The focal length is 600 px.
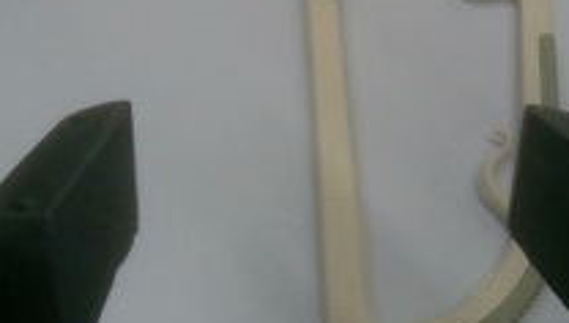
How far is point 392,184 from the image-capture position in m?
0.19

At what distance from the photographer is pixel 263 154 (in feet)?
0.66

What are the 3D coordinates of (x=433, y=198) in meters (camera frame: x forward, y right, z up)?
(0.190, 0.047, -0.011)

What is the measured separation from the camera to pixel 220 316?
0.18 m

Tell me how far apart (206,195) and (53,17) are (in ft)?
0.35

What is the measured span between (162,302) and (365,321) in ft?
0.20

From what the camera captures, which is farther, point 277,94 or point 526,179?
point 277,94

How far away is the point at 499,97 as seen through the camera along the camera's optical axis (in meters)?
0.21

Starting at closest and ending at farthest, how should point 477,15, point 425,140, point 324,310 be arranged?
point 324,310 → point 425,140 → point 477,15

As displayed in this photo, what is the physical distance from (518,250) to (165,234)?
0.350 feet

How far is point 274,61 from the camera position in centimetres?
22.0

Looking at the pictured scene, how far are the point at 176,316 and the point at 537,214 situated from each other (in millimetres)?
116

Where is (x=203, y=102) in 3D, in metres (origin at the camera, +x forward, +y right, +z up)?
(0.213, -0.029, 0.021)

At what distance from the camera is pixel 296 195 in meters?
0.19

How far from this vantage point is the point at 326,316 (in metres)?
0.17

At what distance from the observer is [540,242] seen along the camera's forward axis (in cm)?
9.5

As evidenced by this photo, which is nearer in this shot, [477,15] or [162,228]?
[162,228]

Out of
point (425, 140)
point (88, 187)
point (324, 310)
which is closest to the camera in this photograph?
point (88, 187)

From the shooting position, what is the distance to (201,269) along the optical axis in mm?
185

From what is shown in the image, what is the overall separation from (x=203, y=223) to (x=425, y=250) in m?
0.07

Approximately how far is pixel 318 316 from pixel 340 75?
83 millimetres

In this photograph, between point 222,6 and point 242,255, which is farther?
point 222,6

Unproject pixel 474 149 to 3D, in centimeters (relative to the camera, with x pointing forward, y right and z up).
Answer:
(19.7, 6.2, 0.4)
